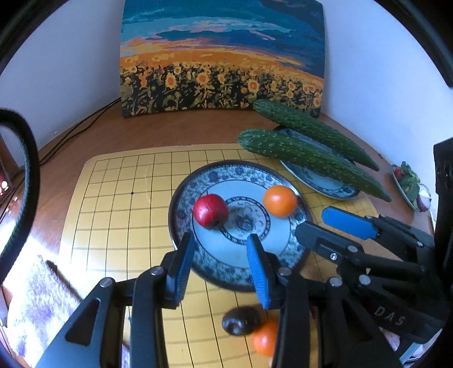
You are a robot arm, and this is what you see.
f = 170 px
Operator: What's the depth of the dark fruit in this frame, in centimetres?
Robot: 9.8 centimeters
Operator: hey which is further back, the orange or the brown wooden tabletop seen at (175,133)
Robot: the brown wooden tabletop
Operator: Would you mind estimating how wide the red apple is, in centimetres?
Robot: 3.0 centimeters
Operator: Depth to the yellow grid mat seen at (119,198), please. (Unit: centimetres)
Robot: 17.6 centimeters
